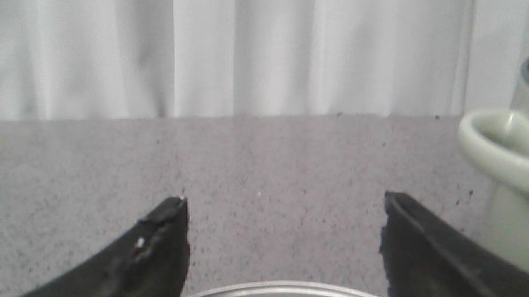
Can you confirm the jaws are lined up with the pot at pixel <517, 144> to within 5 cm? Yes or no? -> No
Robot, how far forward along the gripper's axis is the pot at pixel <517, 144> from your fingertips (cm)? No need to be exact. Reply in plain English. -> The remaining forward travel before the fingers are even with the pot at pixel <517, 144> is 8 cm.
